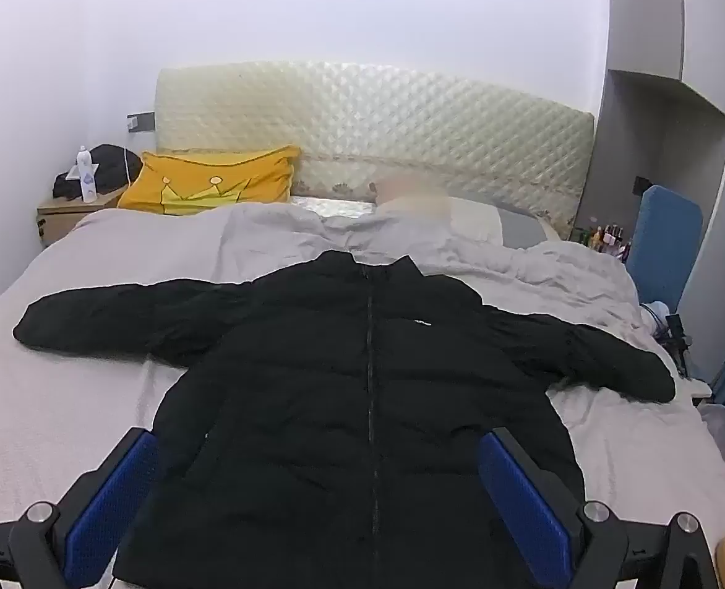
- the cream headboard at (376,120) compared to the black puffer jacket at (357,430), nearer: the black puffer jacket
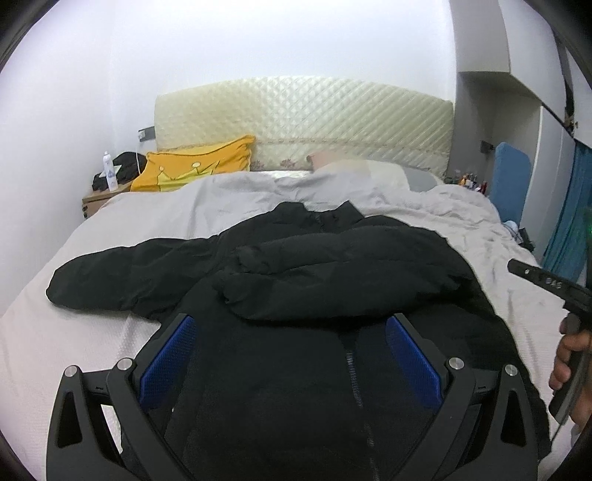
- the nightstand at (100,196) compared to the large black padded jacket at (333,274), nearer: the large black padded jacket
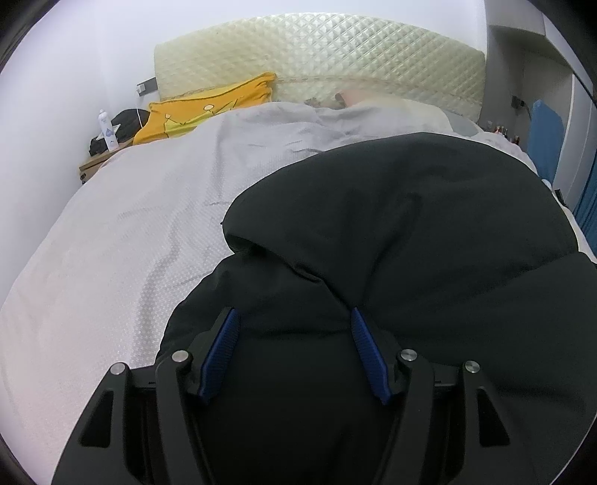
- pixel (151,212) compared to pixel (239,91), nearer: pixel (151,212)
